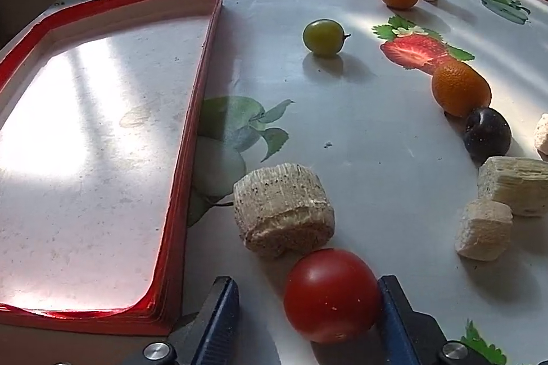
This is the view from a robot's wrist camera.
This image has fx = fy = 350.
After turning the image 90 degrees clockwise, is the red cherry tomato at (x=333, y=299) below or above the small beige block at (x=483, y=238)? above
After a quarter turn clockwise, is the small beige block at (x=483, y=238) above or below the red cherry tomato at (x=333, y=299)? below
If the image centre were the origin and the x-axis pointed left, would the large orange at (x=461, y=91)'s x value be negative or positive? negative
